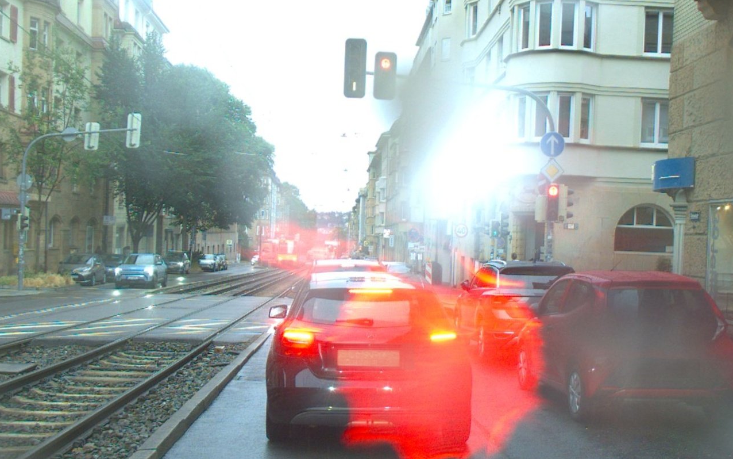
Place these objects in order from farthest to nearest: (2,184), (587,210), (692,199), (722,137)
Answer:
1. (2,184)
2. (587,210)
3. (692,199)
4. (722,137)

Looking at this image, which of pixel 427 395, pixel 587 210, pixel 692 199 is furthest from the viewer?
pixel 587 210

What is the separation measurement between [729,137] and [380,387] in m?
11.5

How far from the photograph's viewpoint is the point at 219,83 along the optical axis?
76.8 metres

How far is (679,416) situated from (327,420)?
3642 mm

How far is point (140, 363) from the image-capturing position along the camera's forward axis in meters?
14.6

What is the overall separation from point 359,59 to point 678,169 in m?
7.68

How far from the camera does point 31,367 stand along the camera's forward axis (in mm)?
12654

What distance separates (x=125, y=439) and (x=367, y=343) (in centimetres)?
229

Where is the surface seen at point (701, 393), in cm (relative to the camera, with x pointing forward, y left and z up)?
(897, -325, -151)

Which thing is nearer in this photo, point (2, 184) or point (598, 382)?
point (598, 382)

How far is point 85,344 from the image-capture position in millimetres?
15935

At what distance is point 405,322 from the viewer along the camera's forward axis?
7547 mm

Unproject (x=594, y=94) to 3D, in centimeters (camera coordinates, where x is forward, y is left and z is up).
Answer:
(3457, -847, 476)

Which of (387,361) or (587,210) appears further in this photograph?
(587,210)

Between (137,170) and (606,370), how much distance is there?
1881 inches

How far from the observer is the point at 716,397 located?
9.32 m

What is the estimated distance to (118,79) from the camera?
56210mm

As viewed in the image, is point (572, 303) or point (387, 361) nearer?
point (387, 361)

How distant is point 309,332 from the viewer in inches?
297

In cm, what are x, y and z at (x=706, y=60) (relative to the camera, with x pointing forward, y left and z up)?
(1788, -651, 307)

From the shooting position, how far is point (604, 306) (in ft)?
30.3

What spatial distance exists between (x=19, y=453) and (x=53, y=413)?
2081 millimetres
